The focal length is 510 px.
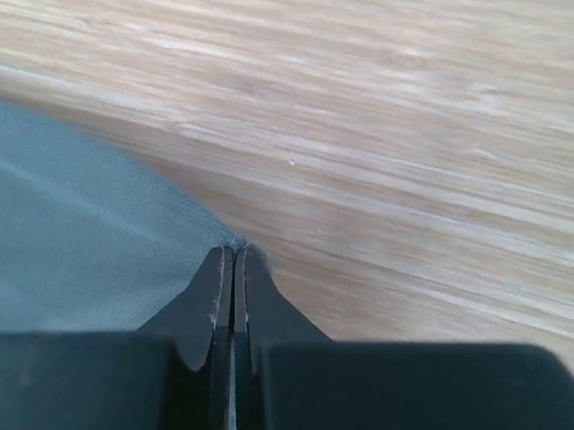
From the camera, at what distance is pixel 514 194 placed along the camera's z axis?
183mm

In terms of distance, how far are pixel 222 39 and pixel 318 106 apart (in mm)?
47

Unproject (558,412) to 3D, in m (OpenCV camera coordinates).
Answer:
(0.017, 0.013, 0.034)

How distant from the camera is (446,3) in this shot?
19.5cm

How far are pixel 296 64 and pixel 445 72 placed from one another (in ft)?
0.179

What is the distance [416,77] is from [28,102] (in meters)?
0.155

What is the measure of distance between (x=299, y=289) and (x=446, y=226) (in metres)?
0.056

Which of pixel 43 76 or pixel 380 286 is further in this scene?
pixel 43 76

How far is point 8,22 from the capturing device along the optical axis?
207 millimetres

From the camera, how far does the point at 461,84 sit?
7.48 inches

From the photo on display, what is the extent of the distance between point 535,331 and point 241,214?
0.107 meters

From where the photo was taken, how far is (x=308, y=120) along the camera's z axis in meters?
0.192

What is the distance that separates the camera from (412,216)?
184 mm

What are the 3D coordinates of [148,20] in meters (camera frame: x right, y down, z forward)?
(-0.057, -0.080, 0.202)

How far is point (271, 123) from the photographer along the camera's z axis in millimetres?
193

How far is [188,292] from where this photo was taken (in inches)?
4.29

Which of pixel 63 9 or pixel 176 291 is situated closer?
pixel 176 291

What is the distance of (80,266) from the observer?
0.604 ft

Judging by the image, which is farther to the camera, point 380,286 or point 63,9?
point 63,9

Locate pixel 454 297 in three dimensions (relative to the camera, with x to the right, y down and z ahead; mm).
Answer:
(57, 28, 180)

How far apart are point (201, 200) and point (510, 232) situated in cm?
10.9
